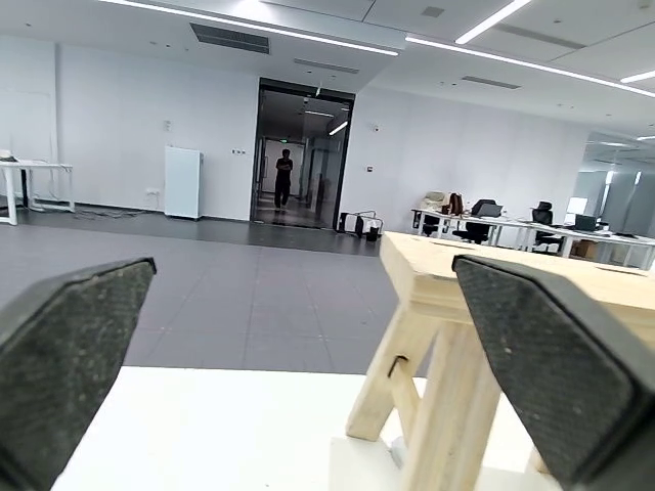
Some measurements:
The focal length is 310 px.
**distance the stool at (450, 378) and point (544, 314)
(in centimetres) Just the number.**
12.6

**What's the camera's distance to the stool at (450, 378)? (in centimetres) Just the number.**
17.1

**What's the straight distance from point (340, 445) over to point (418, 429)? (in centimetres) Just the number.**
18.9

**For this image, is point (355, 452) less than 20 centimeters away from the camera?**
no

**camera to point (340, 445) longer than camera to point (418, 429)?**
yes

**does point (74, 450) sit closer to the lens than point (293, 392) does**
yes

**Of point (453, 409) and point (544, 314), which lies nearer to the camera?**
point (544, 314)

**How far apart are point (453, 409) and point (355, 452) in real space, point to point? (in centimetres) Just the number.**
21.0

